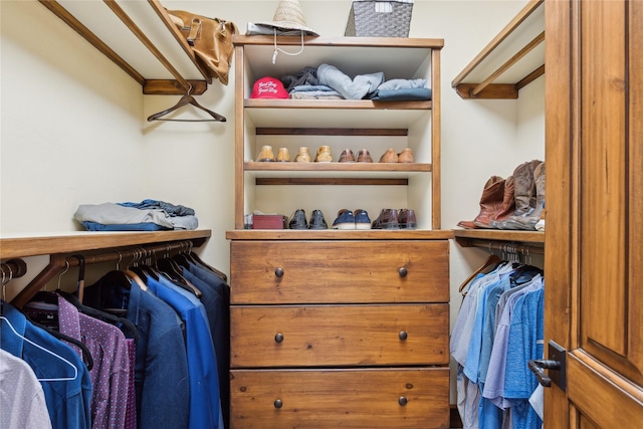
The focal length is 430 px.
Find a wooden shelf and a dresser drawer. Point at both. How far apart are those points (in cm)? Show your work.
Wooden shelf: at (340, 235), depth ~ 176.1 cm
Dresser drawer: at (339, 272), depth ~ 176.2 cm
Offset in the image plane ~ 15.3 cm
Depth offset = 176.2 - 176.1 = 0.1 cm
Total distance = sqrt(offset in the image plane**2 + depth offset**2) = sqrt(15.3**2 + 0.1**2) = 15.3 cm
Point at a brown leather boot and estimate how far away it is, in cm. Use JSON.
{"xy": [522, 197], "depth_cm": 187.2}
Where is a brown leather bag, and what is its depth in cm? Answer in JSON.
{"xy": [208, 41], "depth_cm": 209.5}
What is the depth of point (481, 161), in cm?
238.6
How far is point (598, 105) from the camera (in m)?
0.984
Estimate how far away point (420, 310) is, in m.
1.775
